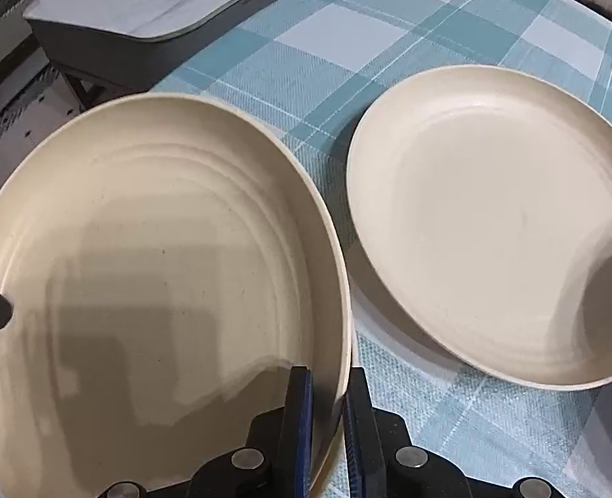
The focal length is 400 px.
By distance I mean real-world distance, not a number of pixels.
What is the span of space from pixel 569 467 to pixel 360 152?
18.8 centimetres

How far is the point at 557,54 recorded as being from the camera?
0.276m

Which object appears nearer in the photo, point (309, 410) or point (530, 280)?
point (309, 410)

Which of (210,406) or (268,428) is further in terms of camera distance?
(210,406)

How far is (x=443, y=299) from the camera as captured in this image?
18.3cm

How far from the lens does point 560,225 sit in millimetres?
195

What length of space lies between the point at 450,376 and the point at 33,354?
0.199 m

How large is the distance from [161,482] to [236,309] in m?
0.076

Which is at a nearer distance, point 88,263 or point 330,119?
point 88,263

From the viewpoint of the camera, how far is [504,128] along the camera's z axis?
0.229m

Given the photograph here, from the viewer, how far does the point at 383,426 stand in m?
0.087

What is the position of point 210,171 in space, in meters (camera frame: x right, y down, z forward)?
(-0.041, -0.033, 0.167)

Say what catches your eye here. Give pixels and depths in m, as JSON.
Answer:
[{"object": "smooth beige plate", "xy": [502, 221], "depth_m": 0.199}, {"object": "large beige ridged plate", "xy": [148, 287], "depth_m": 0.162}]

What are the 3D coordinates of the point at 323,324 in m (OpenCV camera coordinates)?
(0.006, 0.025, 0.135)

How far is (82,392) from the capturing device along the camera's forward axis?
151 mm

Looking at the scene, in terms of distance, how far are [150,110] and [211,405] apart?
5.02 inches

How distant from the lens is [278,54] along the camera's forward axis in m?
0.274

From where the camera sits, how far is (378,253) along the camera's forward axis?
0.186 meters
